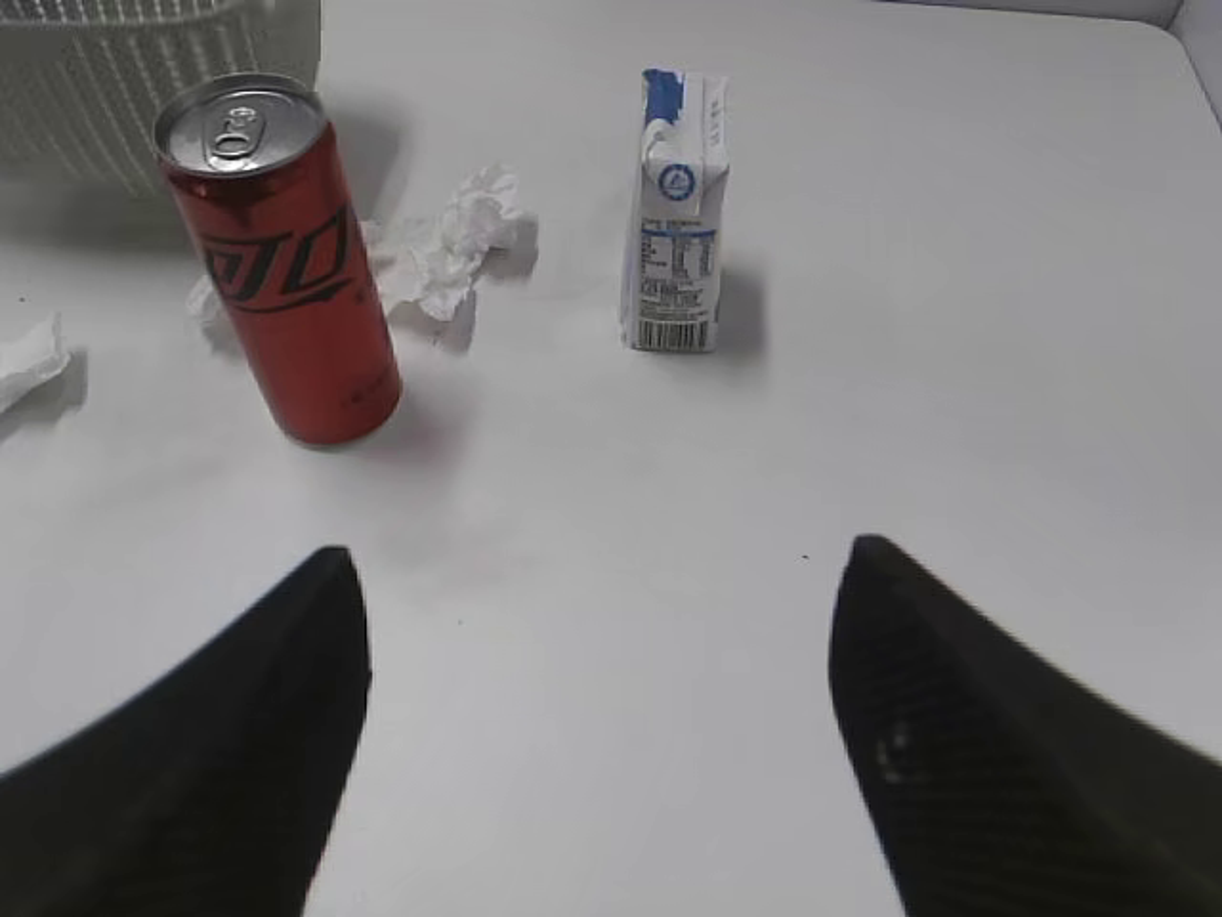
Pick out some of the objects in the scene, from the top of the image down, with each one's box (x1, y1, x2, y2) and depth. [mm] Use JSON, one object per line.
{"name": "gray plastic basket", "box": [0, 0, 321, 195], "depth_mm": 377}
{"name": "white milk carton", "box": [621, 69, 729, 352], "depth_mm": 398}
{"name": "red soda can", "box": [155, 75, 403, 445], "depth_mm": 290}
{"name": "crumpled white tissue", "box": [187, 164, 523, 327], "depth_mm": 439}
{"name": "crumpled white tissue", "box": [0, 313, 71, 413], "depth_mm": 402}

